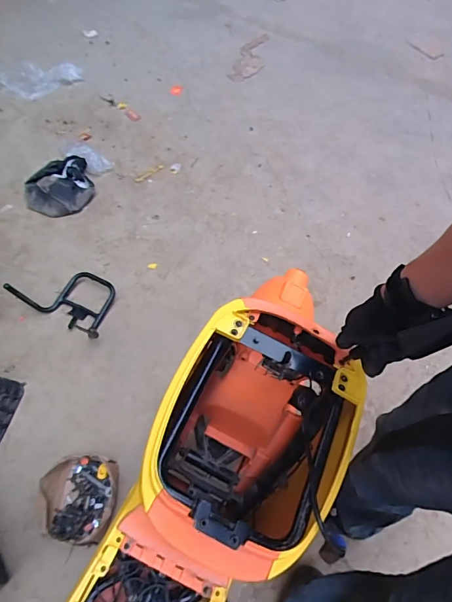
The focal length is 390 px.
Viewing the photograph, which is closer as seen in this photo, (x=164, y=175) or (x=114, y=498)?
(x=114, y=498)

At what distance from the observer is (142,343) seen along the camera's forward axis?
1.255 m

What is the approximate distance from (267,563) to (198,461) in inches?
13.94

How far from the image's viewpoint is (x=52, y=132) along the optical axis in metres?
1.848

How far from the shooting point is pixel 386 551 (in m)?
0.951

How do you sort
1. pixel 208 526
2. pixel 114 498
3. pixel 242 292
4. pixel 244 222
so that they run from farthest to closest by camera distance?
pixel 244 222
pixel 242 292
pixel 114 498
pixel 208 526

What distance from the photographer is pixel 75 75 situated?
2072mm

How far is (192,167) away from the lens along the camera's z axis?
171.8 centimetres

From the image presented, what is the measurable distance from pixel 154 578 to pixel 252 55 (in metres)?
2.490

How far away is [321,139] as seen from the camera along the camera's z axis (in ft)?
5.943

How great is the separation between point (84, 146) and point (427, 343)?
1.683 meters

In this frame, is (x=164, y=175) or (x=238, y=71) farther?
(x=238, y=71)

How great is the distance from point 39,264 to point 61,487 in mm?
789

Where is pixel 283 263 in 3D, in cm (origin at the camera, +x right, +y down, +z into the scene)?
(21.3, -13.9, 143.2)

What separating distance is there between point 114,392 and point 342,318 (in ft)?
2.540

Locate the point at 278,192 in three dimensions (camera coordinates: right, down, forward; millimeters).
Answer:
(219, -458, 1635)

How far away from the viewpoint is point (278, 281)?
0.978 meters

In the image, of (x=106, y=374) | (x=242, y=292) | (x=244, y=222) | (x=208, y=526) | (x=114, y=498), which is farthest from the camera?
(x=244, y=222)

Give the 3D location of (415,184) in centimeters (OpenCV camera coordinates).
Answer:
(84.5, -51.8, 173.5)

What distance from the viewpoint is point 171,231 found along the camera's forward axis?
59.40 inches

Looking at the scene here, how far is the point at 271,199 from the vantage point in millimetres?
1610

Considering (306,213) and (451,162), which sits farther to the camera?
(451,162)

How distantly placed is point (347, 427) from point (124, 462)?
0.725 m
